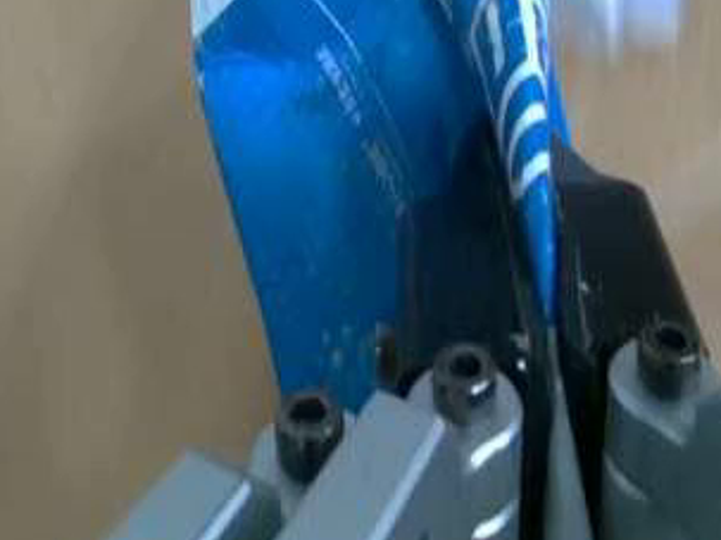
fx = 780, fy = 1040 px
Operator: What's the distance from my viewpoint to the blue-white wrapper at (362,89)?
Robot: about 5.2in
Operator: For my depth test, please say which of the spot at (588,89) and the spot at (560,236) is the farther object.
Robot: the spot at (588,89)
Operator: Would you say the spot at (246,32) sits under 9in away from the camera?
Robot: yes
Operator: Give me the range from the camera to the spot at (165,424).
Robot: about 7.9in
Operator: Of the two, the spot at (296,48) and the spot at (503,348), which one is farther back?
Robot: the spot at (296,48)
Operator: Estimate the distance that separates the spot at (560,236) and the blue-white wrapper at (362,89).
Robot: about 1.6in
